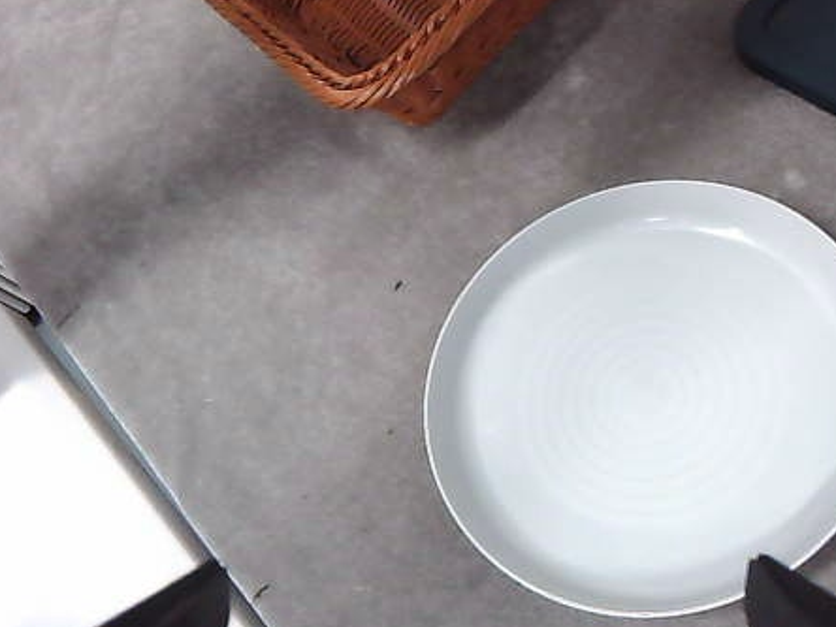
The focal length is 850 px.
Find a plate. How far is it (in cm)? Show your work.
Pixel: (658, 398)
Edge pixels: (659, 181), (659, 614)
Span in pixels = 614 - 181 = 433 px
True span ≈ 18.2 cm
Depth = focal length * true span / span in pixels = 850 * 18.2 / 433 = 35.7 cm
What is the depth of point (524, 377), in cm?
37.2
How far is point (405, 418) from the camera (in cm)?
39.1
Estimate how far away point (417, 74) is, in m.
0.39
